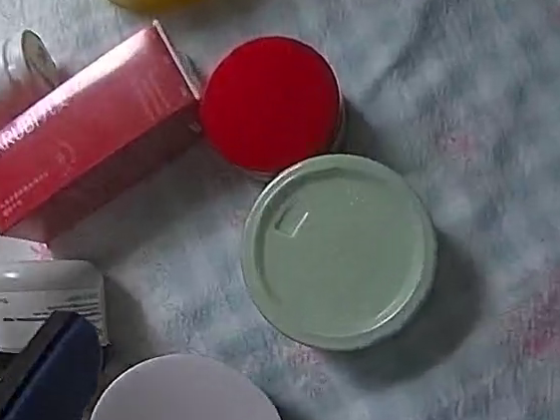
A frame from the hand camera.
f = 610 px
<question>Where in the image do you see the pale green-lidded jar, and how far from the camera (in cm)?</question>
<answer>(340,252), 21.2 cm</answer>
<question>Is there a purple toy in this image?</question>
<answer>no</answer>
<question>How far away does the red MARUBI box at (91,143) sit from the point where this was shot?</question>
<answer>22.2 cm</answer>
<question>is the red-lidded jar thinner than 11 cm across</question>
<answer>yes</answer>
